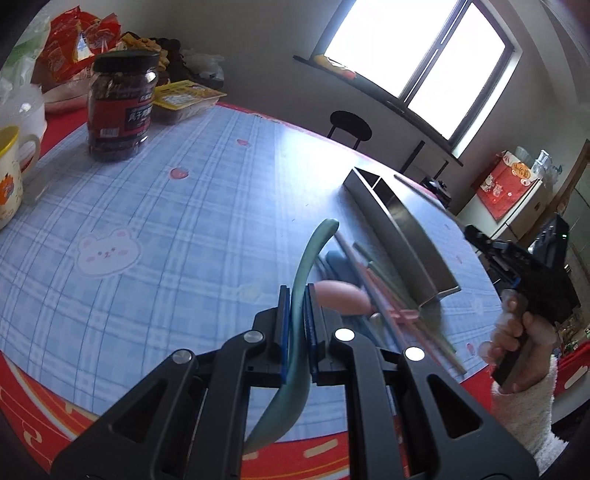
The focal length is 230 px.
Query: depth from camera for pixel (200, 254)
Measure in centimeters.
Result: Close to 19.4cm.
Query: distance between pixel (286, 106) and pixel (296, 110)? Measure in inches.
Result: Close to 2.6in.
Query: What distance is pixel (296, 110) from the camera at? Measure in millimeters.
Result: That's 1164mm.
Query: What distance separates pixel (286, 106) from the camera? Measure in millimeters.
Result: Roughly 1138mm from the viewpoint.
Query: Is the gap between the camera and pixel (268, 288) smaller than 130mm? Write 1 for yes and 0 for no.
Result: 0
